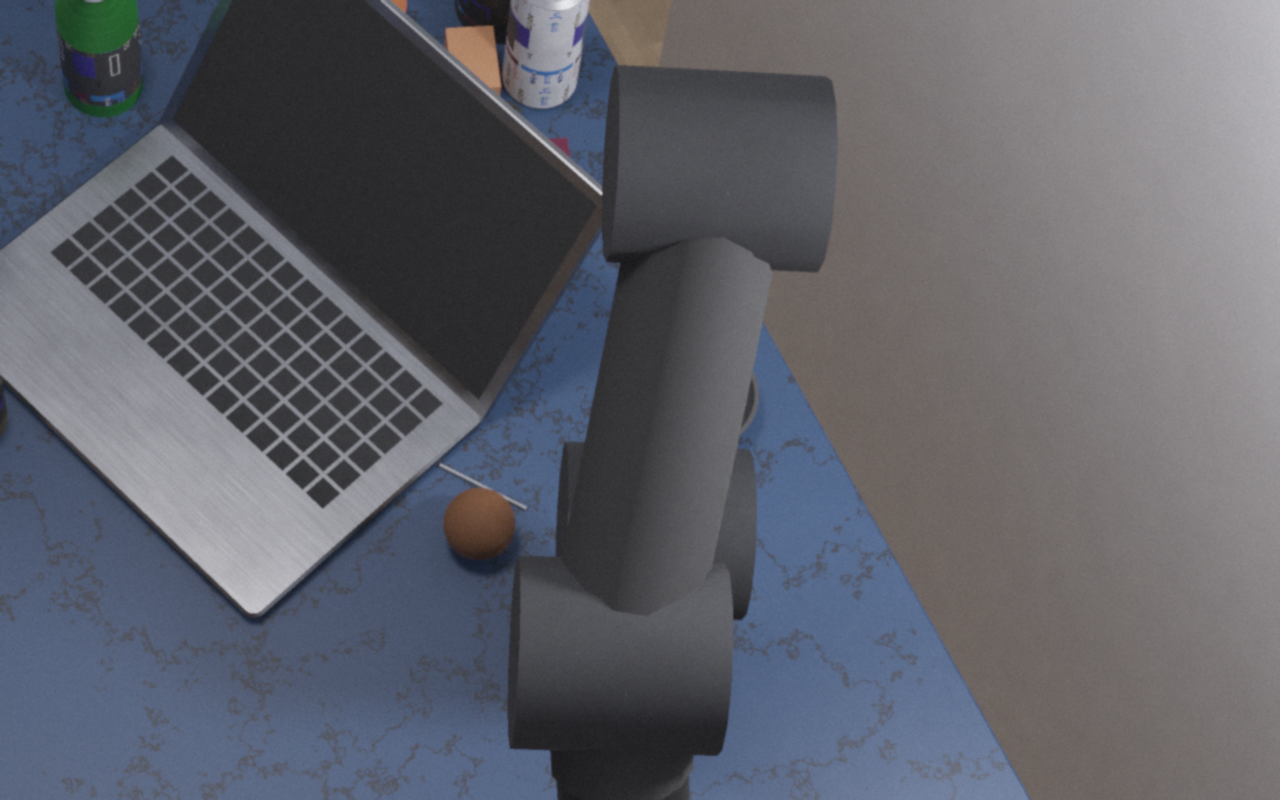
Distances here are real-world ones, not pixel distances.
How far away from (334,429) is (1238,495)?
648 millimetres

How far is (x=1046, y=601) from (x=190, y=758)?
0.905 meters

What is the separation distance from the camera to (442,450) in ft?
6.828

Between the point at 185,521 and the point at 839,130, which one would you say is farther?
the point at 839,130

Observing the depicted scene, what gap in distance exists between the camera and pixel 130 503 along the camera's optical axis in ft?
6.705

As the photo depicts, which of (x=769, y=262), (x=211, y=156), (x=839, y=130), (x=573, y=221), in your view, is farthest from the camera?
(x=839, y=130)

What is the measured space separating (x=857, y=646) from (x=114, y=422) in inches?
20.10

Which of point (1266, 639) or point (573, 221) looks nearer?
point (573, 221)

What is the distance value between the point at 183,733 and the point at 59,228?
1.213ft

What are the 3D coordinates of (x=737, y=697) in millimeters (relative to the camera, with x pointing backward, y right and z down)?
(-2038, 63, 193)

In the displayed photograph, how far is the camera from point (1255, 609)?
227.5 centimetres

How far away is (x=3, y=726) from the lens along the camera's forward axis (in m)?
1.979

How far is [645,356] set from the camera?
1.601m

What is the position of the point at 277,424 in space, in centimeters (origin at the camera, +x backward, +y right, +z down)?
(-207.6, -24.0, 1.6)

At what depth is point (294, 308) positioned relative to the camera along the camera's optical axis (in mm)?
2116

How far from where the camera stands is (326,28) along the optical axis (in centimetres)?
207.0

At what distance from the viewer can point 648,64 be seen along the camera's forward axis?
3286 mm

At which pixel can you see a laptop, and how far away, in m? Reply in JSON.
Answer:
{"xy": [293, 287], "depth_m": 2.124}
